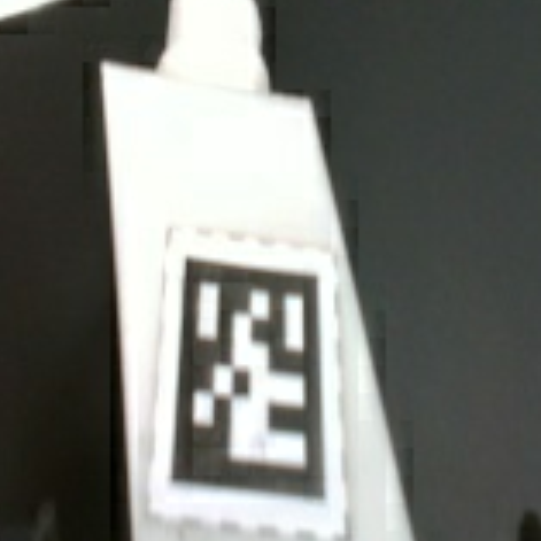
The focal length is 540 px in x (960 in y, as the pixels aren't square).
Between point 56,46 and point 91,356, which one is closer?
point 91,356

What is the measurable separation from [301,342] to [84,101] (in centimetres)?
8.1

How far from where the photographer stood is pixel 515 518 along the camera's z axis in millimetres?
111

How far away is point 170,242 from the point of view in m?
0.079

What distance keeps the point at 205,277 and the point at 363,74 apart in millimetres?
85

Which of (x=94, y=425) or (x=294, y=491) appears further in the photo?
(x=94, y=425)

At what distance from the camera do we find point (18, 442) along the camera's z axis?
4.02 inches

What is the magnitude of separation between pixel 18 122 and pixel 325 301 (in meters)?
0.087

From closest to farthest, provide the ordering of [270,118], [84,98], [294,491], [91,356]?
[294,491] < [270,118] < [91,356] < [84,98]

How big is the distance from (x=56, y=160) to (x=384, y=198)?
0.078 meters

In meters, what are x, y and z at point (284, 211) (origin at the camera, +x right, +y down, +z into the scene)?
(0.002, -0.005, 0.083)

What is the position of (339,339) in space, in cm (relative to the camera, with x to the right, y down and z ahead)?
(1.0, 0.5, 7.6)

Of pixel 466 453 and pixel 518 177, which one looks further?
pixel 518 177

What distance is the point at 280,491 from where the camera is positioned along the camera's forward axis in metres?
0.068

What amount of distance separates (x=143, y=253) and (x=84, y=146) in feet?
0.193

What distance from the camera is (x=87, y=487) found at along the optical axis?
101 millimetres

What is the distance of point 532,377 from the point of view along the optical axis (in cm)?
12.3

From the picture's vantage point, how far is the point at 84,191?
124mm

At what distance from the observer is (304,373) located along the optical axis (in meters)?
0.074

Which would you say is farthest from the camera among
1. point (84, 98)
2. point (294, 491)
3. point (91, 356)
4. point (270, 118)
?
point (84, 98)

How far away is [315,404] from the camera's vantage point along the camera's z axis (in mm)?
72

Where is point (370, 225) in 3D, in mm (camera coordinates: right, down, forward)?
(24, -6, 131)
